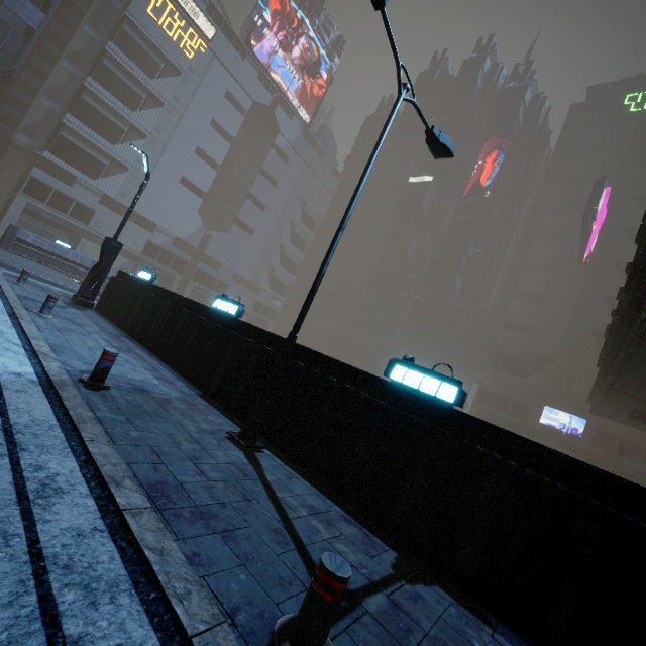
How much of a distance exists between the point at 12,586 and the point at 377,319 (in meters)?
69.1

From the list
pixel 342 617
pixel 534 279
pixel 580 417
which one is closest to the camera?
pixel 342 617

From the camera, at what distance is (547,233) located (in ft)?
193

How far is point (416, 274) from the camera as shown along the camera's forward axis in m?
71.1

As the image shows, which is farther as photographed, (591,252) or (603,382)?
(591,252)

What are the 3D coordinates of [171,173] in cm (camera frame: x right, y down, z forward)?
(-2566, -2532, 5456)

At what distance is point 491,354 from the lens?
196 ft

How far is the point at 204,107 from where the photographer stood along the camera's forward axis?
55.9 metres

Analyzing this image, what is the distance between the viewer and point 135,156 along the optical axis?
165ft

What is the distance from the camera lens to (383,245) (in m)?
79.0

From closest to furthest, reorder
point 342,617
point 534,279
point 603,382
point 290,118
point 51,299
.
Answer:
point 342,617 → point 51,299 → point 603,382 → point 534,279 → point 290,118

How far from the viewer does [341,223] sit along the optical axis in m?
6.08

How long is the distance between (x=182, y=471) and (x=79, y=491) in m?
1.15

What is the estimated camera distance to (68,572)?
202 centimetres

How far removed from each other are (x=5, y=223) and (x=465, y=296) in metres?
72.6

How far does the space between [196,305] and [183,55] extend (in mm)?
62470

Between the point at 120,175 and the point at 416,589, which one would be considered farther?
the point at 120,175

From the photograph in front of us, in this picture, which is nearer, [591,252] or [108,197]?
[108,197]

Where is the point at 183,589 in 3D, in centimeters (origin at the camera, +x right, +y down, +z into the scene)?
(-97, 185, 223)

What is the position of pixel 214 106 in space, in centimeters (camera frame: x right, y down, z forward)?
(-1918, -3827, 5709)

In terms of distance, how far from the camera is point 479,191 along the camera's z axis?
69.4 metres

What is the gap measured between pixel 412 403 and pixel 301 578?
2.92m

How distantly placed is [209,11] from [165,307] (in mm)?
69227
